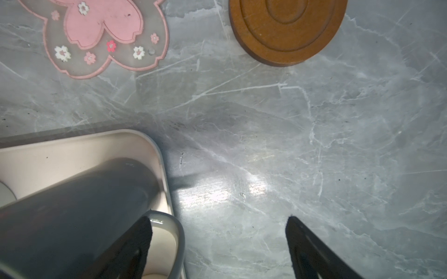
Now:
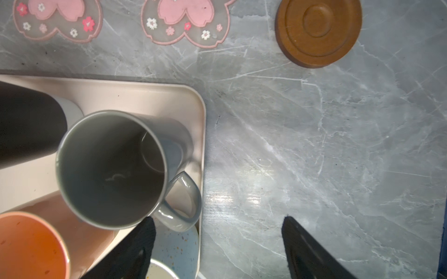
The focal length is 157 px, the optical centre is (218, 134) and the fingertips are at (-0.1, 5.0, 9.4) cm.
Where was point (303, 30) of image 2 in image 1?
[269, 17]
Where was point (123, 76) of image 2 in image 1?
[47, 130]
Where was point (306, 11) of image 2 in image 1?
out of view
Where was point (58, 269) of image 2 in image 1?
out of view
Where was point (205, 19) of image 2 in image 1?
[133, 31]
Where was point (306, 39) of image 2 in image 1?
[275, 29]
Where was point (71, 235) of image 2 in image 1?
out of view
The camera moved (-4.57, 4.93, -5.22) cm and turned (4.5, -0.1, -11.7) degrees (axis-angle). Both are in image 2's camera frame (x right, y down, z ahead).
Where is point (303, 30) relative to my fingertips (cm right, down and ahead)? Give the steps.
In image 1: (269, 17)
Lens distortion: small, but non-square pixels can throw off triangulation
Depth by eye ≈ 20.7 cm
Right of the camera ≈ 11.3 cm
Down from the camera ≈ -12.9 cm
Offset = (right, down, depth) − fingertips = (11.3, -12.9, 20.7) − (-0.1, 5.0, 9.4) = (11.4, -17.9, 11.3) cm
Would the fingertips close on that exact spot? no
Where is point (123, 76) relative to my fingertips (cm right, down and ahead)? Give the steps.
In image 1: (47, 130)
Lens distortion: small
Without the rotation = (47, 130) rotated by (-4.5, 0.1, 11.7) degrees = (52, 108)
Parallax in x = 52 − 123 = -71 px
Pixels from centre = 52 − 218 = -166 px
Depth = (focal length × move right − pixels from centre × move ahead) ÷ parallax = (157 × (-4.57) − (-166) × (-5.22)) ÷ (-71) = (-717.49 − 866.52) ÷ (-71) = -1584.01 ÷ (-71) = 22.3 cm
Right of the camera ≈ -13.3 cm
Down from the camera ≈ -7.8 cm
Offset = (right, down, depth) − fingertips = (-13.3, -7.8, 22.3) − (-0.1, 5.0, 9.4) = (-13.2, -12.8, 12.9) cm
Would the fingertips close on that exact spot? no
